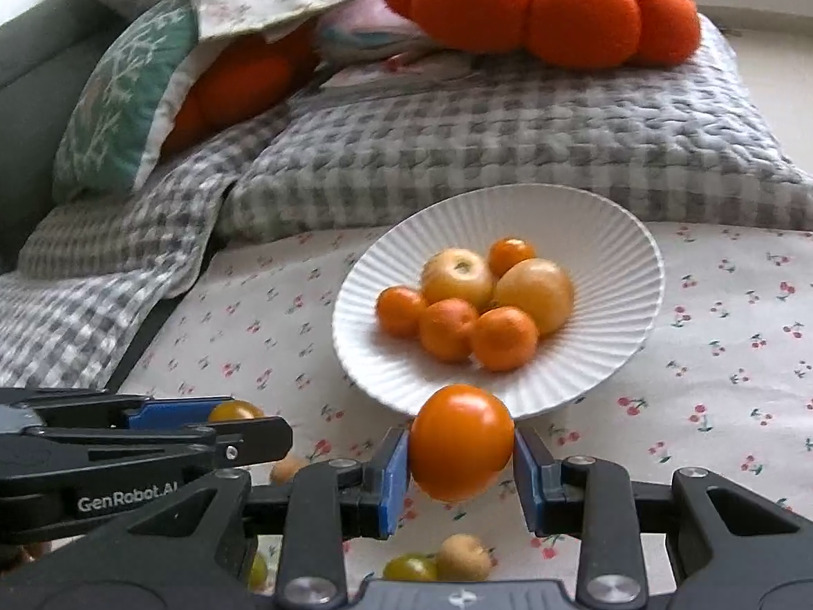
### ok so the green patterned pillow at (119, 107) and the brown longan at (463, 557), which one is further away from the camera in this shot
(A) the brown longan
(B) the green patterned pillow
B

### What's the camera's distance to the green tomato at (411, 567)?
(A) 8.9 in
(B) 6.2 in
A

### Ignore everything else; how wide is the orange tomato at (462, 440)?
(A) 1.9 in
(B) 1.1 in
B

